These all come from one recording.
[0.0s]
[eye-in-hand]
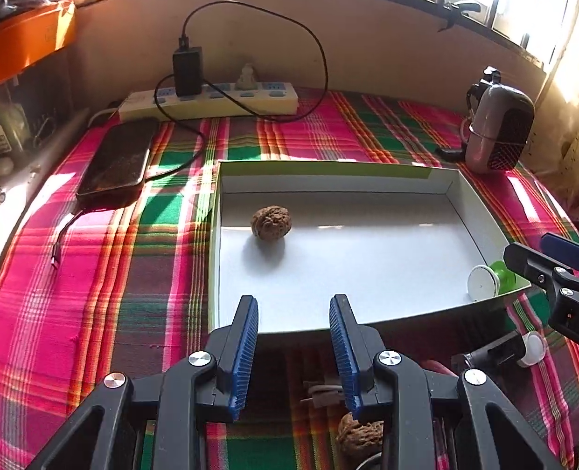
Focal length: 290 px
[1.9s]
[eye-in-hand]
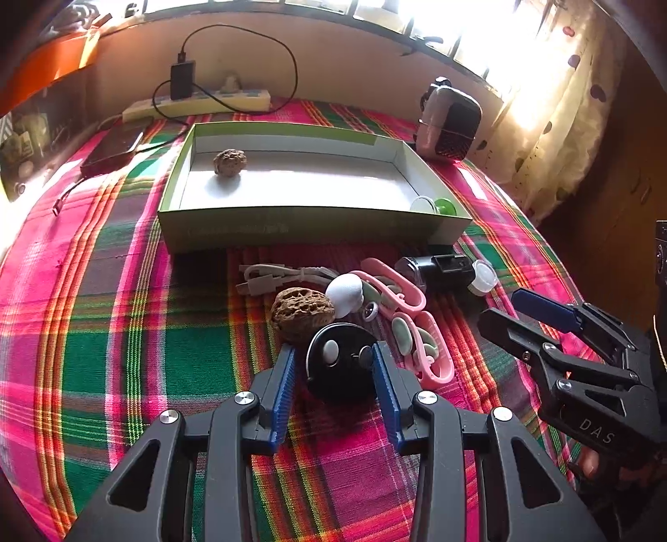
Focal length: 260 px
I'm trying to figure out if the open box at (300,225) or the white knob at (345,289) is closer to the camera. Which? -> white knob
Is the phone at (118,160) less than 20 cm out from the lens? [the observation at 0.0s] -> No
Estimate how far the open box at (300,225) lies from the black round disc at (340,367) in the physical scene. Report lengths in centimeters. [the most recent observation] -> 9.1
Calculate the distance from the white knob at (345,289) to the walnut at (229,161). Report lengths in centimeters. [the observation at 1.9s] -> 14.8
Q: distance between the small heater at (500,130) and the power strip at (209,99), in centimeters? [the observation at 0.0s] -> 38.5
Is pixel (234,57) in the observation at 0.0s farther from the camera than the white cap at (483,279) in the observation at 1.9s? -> Yes
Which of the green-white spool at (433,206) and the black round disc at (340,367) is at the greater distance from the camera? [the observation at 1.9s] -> green-white spool
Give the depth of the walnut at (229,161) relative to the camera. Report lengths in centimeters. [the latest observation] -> 18.4
